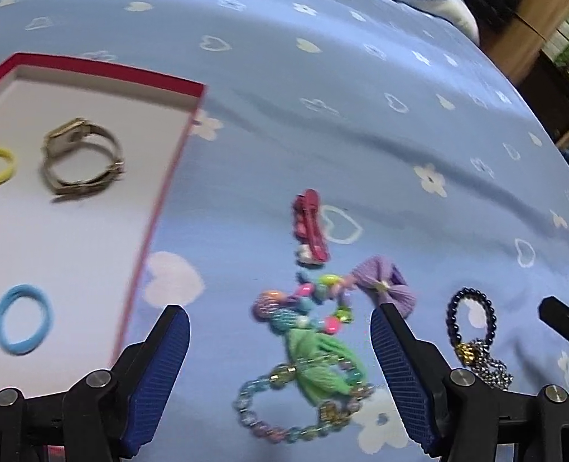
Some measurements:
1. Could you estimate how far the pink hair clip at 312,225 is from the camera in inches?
10 in
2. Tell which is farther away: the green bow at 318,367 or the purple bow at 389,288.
the purple bow
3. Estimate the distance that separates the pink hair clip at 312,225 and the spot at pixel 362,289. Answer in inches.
2 in
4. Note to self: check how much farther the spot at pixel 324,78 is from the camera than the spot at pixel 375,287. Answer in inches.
6 in
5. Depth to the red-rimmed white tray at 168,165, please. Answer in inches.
10 in
